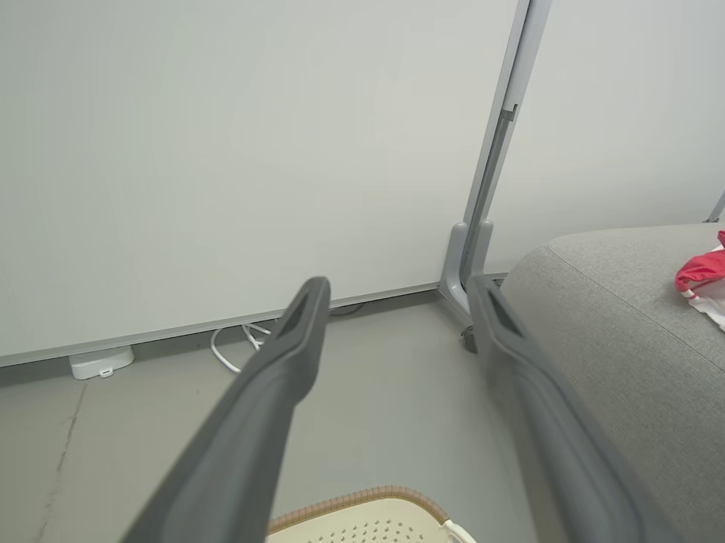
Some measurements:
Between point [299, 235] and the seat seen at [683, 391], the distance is 60.0 cm.
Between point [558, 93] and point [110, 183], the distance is 82.4 cm.
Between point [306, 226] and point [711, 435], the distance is 62.8 cm.
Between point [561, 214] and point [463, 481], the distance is 71.4 cm.
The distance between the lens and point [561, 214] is 93.2 cm.
